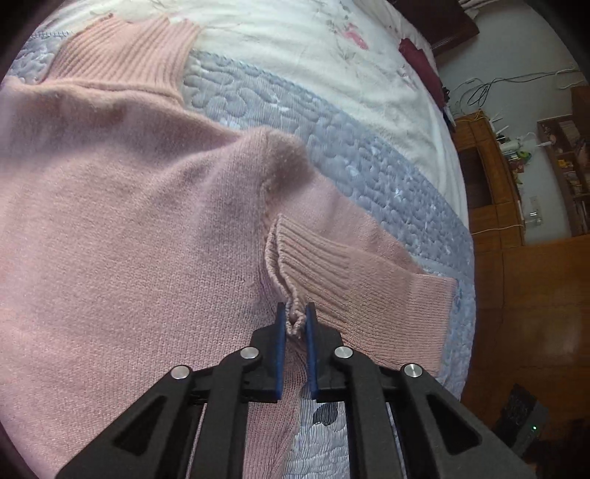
Camera distance of the spot at (403, 347)?
Around 0.188 m.

How far is the spot at (259, 410) from where the picture was taken?
Around 0.128 m.

nearer the camera? the spot at (109, 251) or the spot at (430, 230)
The spot at (109, 251).

